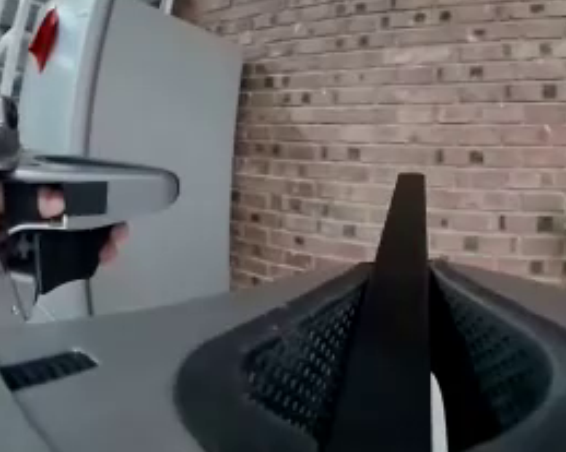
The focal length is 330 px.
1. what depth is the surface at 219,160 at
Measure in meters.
1.176 m
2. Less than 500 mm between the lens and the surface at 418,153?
No
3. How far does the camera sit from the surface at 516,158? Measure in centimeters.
72.0 cm
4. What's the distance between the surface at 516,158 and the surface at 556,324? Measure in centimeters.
87.2 cm
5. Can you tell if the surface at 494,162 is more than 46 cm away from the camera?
Yes
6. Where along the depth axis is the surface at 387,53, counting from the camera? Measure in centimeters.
87.7 cm
